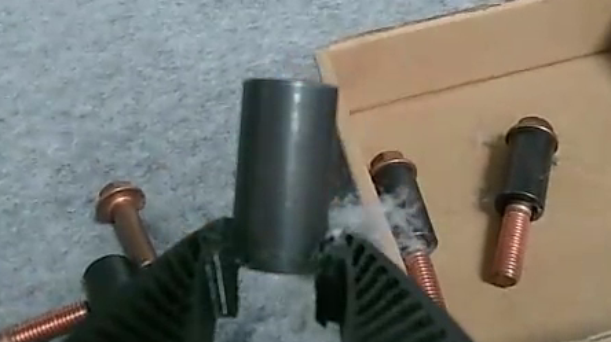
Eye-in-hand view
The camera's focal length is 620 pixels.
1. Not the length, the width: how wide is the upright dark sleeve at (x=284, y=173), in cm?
About 1.9 centimeters.
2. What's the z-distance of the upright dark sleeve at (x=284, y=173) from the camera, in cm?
Roughly 12.3 centimeters.
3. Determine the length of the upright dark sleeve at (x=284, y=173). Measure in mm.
around 38 millimeters
